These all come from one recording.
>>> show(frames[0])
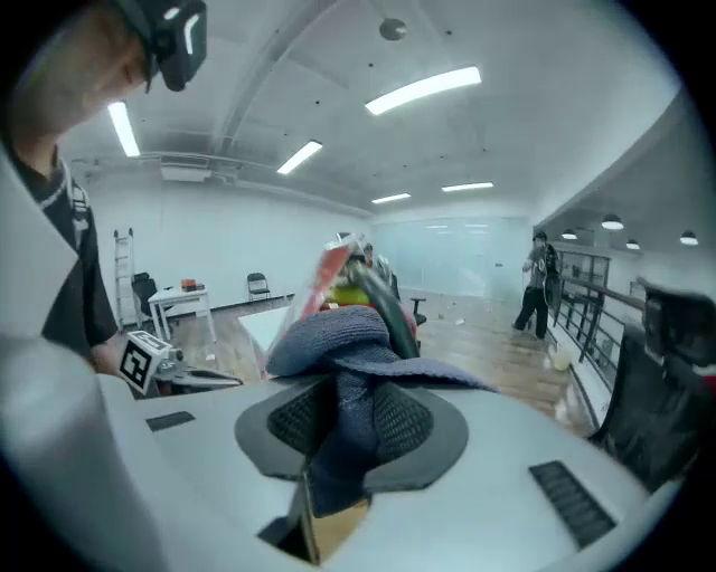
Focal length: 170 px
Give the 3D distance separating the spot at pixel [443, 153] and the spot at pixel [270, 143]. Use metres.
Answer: 4.03 meters
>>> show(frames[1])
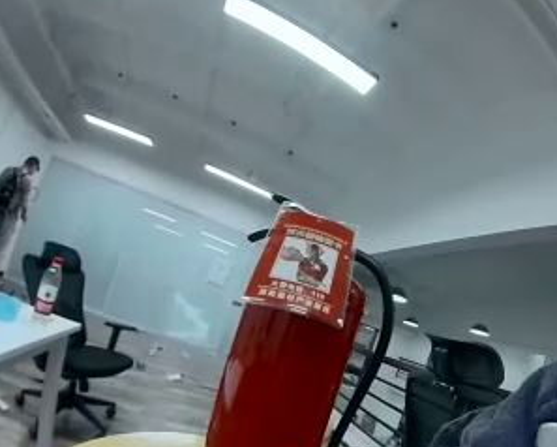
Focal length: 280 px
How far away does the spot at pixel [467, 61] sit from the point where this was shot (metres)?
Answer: 2.22 meters
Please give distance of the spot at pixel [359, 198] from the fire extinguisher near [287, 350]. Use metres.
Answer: 4.53 meters
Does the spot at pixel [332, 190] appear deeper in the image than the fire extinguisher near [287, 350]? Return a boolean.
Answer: true
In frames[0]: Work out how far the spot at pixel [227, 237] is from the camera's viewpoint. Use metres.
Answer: 3.23 meters
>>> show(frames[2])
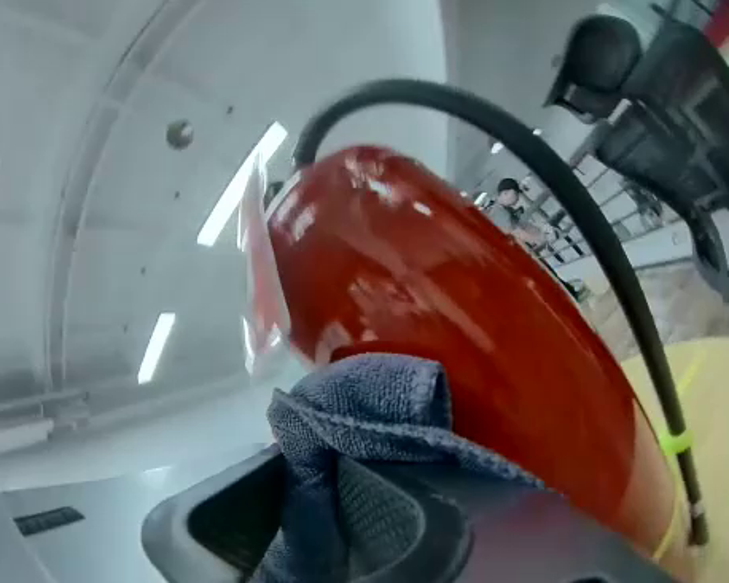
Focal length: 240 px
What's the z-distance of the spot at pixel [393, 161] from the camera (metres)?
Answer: 0.12 meters
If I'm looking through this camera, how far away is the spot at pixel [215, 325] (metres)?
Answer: 4.24 meters
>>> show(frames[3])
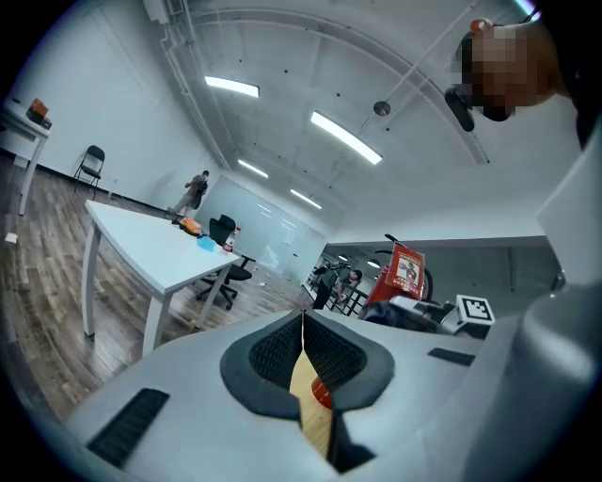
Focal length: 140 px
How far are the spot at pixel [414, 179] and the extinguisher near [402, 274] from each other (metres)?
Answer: 3.55 meters
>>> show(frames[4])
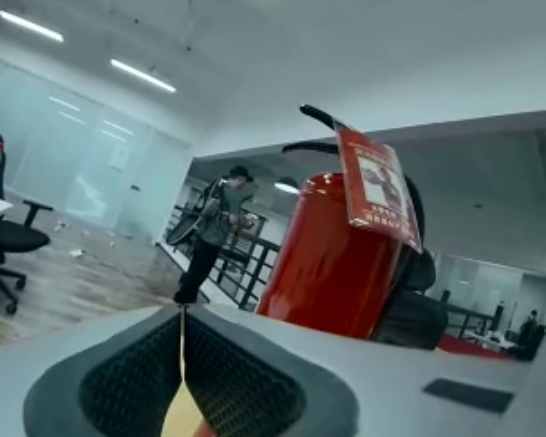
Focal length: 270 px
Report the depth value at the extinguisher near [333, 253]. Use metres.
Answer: 0.28 meters
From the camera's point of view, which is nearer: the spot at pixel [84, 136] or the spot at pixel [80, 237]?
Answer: the spot at pixel [80, 237]
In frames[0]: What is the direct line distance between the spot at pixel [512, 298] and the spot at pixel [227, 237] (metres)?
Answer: 7.21 meters
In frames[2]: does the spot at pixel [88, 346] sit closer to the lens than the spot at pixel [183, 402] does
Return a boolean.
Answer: true
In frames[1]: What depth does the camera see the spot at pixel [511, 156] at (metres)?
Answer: 1.99 meters
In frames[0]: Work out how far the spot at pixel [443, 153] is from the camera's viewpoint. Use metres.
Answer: 3.30 meters
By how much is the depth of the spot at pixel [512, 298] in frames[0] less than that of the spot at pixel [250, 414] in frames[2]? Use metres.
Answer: 0.91 meters
